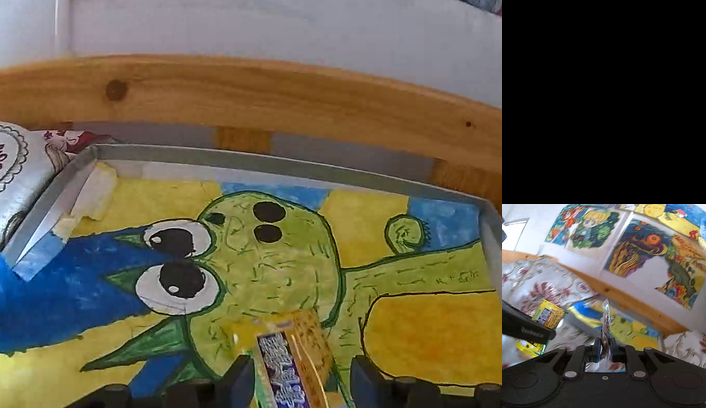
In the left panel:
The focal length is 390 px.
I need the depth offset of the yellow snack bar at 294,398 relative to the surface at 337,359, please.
-3.3 cm

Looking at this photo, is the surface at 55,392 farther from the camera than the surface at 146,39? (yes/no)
no

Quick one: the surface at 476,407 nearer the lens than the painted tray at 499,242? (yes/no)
yes

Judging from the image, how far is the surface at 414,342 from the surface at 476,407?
15.4 cm

